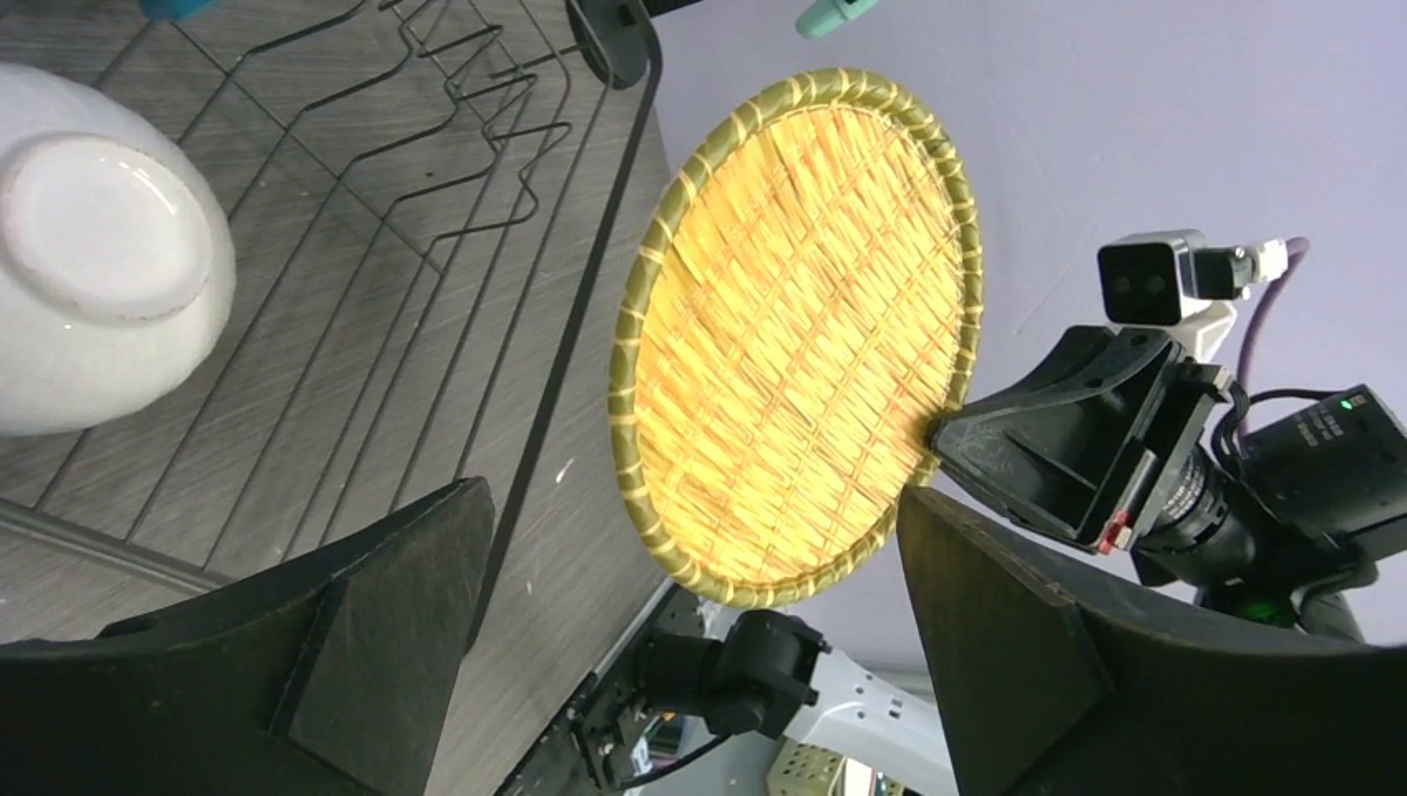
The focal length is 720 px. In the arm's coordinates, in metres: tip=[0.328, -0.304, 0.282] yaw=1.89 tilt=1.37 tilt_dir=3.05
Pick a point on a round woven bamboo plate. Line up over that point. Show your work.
Round woven bamboo plate: pixel (793, 355)
Spot straight below the gripper: (59, 526)
Gap right in the image: about 0.084 m
Gap up in the image: about 0.054 m
Image right, in the arm's axes = (cos(yaw), sin(yaw)) = (cos(1.89), sin(1.89)) = (-0.314, 0.949)
Image up, in the arm's axes = (-sin(yaw), cos(yaw)) = (-0.949, -0.314)
Move = gap right * image right + gap up * image up = 0.084 * (-0.314, 0.949) + 0.054 * (-0.949, -0.314) = (-0.078, 0.063) m
Goal = tip + move = (0.328, -0.304) + (-0.078, 0.063) = (0.250, -0.241) m
Length of the move = sqrt((-0.078)^2 + 0.063^2) = 0.100 m
Lined up before moving (within 0.02 m)? 0.100 >= 0.02, so no
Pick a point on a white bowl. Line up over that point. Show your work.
White bowl: pixel (115, 232)
Spot straight below the gripper: (59, 526)
Gap right in the image: about -0.040 m, ignoring height (the point only appears right of the landing spot because of the viewpoint)
Gap up in the image: about 0.080 m
Image right, in the arm's axes = (cos(yaw), sin(yaw)) = (cos(1.89), sin(1.89)) = (-0.314, 0.949)
Image up, in the arm's axes = (-sin(yaw), cos(yaw)) = (-0.949, -0.314)
Move = gap right * image right + gap up * image up = -0.040 * (-0.314, 0.949) + 0.080 * (-0.949, -0.314) = (-0.063, -0.063) m
Goal = tip + move = (0.328, -0.304) + (-0.063, -0.063) = (0.265, -0.367) m
Length of the move = sqrt((-0.063)^2 + (-0.063)^2) = 0.089 m
Lined up before moving (within 0.02 m)? 0.089 >= 0.02, so no
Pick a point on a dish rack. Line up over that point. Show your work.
Dish rack: pixel (384, 123)
Spot straight below the gripper: (59, 526)
Gap right in the image: about 0.105 m
Gap up in the image: about 0.235 m
Image right, in the arm's axes = (cos(yaw), sin(yaw)) = (cos(1.89), sin(1.89)) = (-0.314, 0.949)
Image up, in the arm's axes = (-sin(yaw), cos(yaw)) = (-0.949, -0.314)
Move = gap right * image right + gap up * image up = 0.105 * (-0.314, 0.949) + 0.235 * (-0.949, -0.314) = (-0.256, 0.026) m
Goal = tip + move = (0.328, -0.304) + (-0.256, 0.026) = (0.072, -0.278) m
Length of the move = sqrt((-0.256)^2 + 0.026^2) = 0.257 m
Lined up before moving (within 0.02 m)? 0.257 >= 0.02, so no
